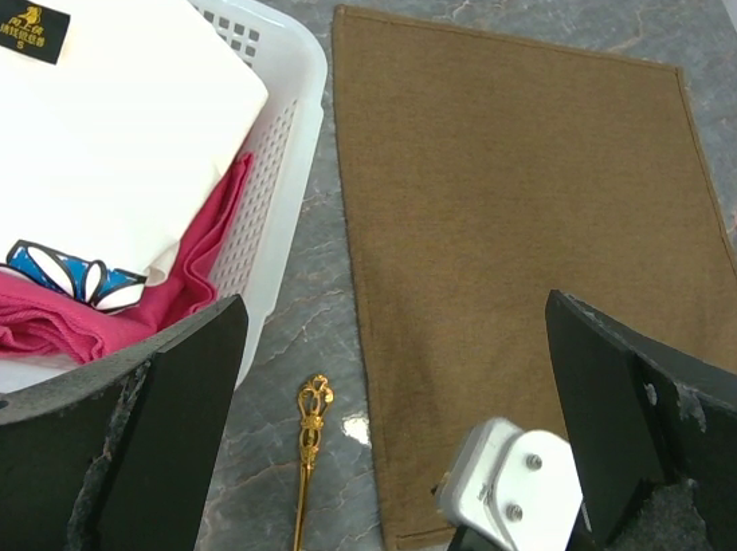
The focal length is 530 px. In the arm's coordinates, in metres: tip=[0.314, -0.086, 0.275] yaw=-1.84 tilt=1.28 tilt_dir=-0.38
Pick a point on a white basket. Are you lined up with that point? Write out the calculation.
White basket: at (266, 38)
Going straight down, the gripper lands at: (268, 394)
Offset right in the picture ≈ -0.036 m
Offset up in the picture ≈ 0.228 m
Picture right, in the arm's axes = (cos(yaw), sin(yaw)) = (cos(-1.84), sin(-1.84)) = (-0.266, -0.964)
Picture up, in the arm's axes = (-sin(yaw), cos(yaw)) = (0.964, -0.266)
Move = offset right · picture right + offset up · picture up = -0.036 · (-0.266, -0.964) + 0.228 · (0.964, -0.266) = (0.229, -0.026) m
New position = tip + move = (0.314, -0.086) + (0.229, -0.026) = (0.543, -0.112) m
Distance to move = √(0.229² + (-0.026)²) = 0.230 m
Lined up (within 0.02 m)? 0.230 ≥ 0.02, so no
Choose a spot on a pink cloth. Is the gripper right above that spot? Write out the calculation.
Pink cloth: at (15, 317)
Going straight down, the gripper lands at: (268, 394)
Offset right in the picture ≈ -0.139 m
Offset up in the picture ≈ 0.024 m
Picture right, in the arm's axes = (cos(yaw), sin(yaw)) = (cos(-1.84), sin(-1.84)) = (-0.266, -0.964)
Picture up, in the arm's axes = (-sin(yaw), cos(yaw)) = (0.964, -0.266)
Move = offset right · picture right + offset up · picture up = -0.139 · (-0.266, -0.964) + 0.024 · (0.964, -0.266) = (0.060, 0.128) m
New position = tip + move = (0.314, -0.086) + (0.060, 0.128) = (0.374, 0.042) m
Distance to move = √(0.060² + 0.128²) = 0.141 m
Lined up (within 0.02 m)? 0.141 ≥ 0.02, so no
